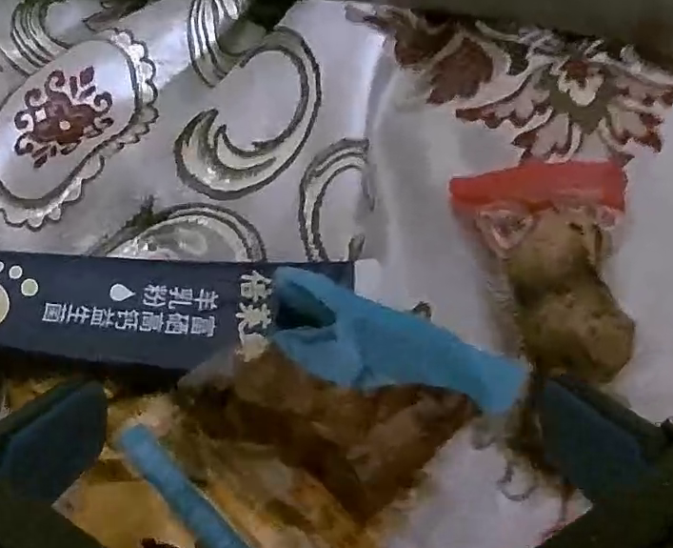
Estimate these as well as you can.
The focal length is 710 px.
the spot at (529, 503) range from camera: 0.181 meters
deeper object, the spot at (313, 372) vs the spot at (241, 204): The spot at (241, 204)
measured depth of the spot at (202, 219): 0.216 meters
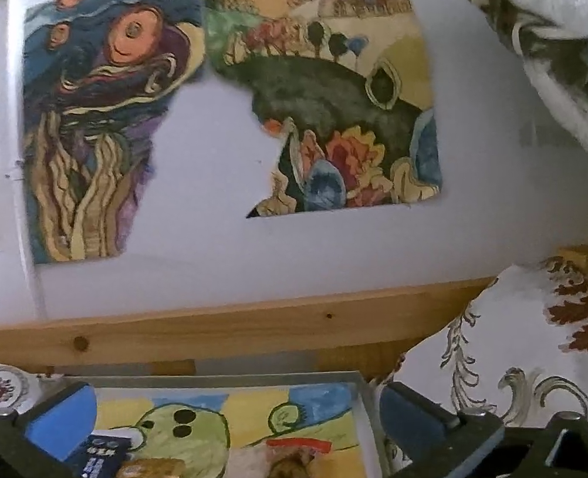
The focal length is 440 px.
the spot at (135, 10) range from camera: 0.490 meters
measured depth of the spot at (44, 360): 0.457 meters
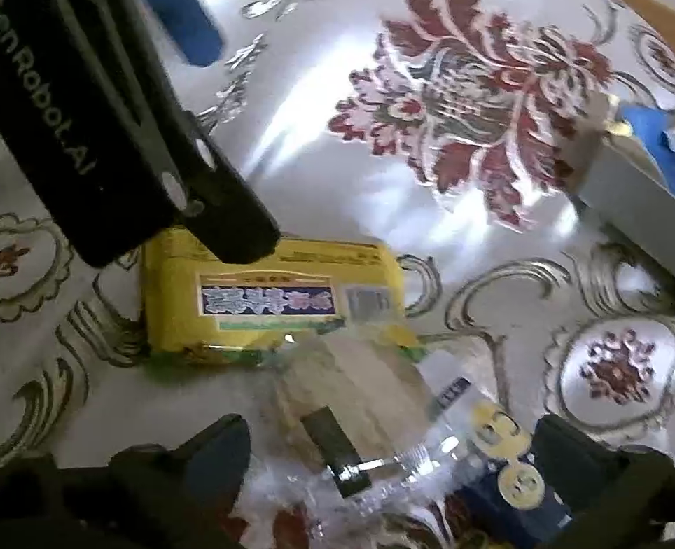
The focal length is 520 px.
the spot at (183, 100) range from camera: 0.258 meters
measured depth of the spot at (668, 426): 0.177 meters
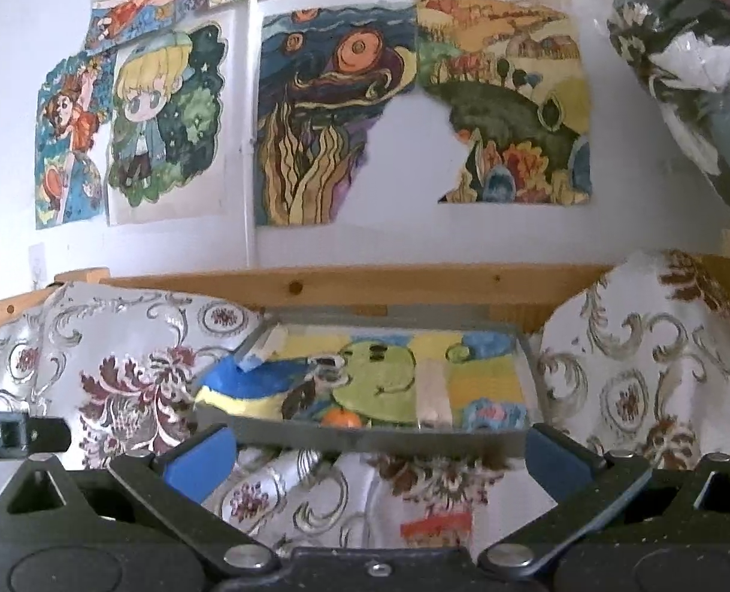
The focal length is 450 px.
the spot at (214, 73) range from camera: 0.683 meters
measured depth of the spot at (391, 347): 0.612 meters
